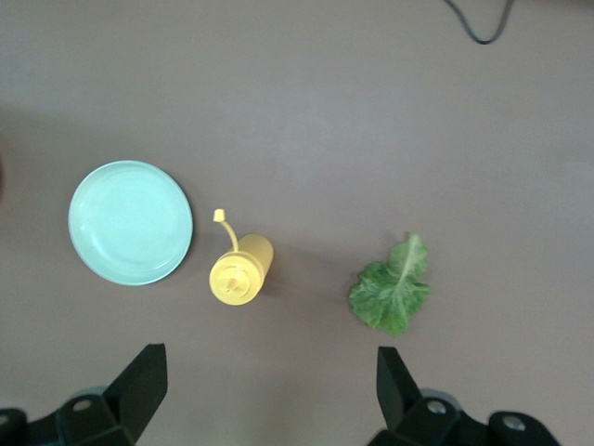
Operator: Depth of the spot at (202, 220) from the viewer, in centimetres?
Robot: The camera is 58.6 centimetres from the spot at (202, 220).
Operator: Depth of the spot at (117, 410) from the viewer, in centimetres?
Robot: The camera is 11.2 centimetres from the spot at (117, 410).
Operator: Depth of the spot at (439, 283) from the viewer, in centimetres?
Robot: The camera is 58.8 centimetres from the spot at (439, 283).
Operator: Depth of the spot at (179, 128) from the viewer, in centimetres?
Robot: The camera is 56.9 centimetres from the spot at (179, 128).
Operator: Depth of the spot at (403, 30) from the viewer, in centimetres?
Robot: The camera is 54.0 centimetres from the spot at (403, 30).
